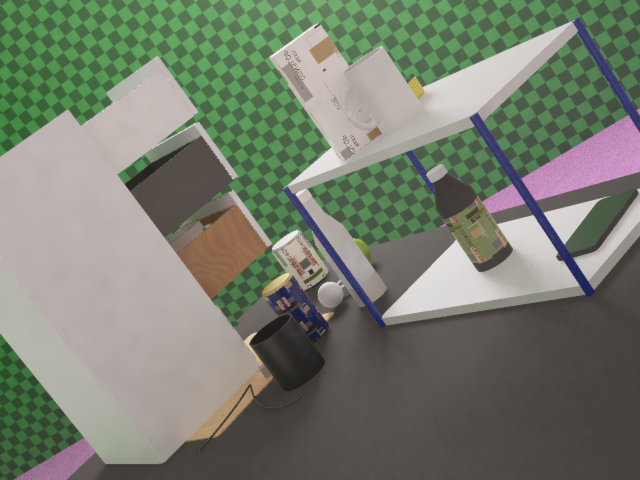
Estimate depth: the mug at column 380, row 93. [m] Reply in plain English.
Roughly 1.59 m.
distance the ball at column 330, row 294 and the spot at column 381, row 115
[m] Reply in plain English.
They're about 0.54 m apart.
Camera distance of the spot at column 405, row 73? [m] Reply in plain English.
It's about 4.84 m away.
